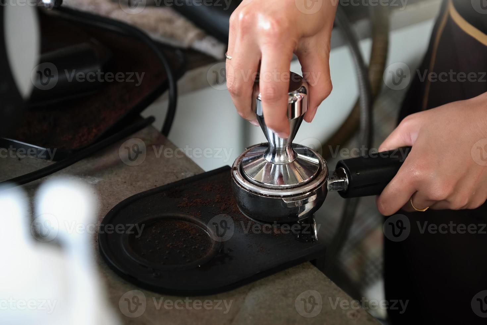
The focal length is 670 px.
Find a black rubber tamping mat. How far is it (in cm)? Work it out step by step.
Position in the image: (197, 238)
Endpoints: (98, 234), (324, 246)
Apparent span = √((324 − 98)² + (246 − 234)²) = 226 px
Actual span ≈ 16.5 cm
Distance from the camera = focal length × actual span / apparent span = 670 × 16.5 / 226 = 48.9 cm
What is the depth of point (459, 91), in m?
0.662
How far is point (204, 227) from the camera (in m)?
0.501
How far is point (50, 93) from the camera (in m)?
0.647
